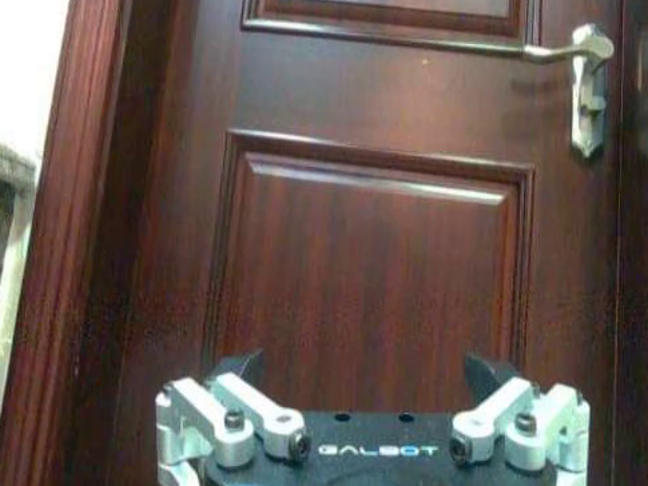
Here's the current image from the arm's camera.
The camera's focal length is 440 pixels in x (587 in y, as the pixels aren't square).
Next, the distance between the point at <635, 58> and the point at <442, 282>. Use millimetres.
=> approximately 357 millimetres
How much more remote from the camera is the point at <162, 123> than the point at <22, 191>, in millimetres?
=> approximately 116 millimetres
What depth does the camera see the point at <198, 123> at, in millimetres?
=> approximately 682 millimetres
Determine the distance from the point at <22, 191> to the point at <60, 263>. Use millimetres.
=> approximately 87 millimetres
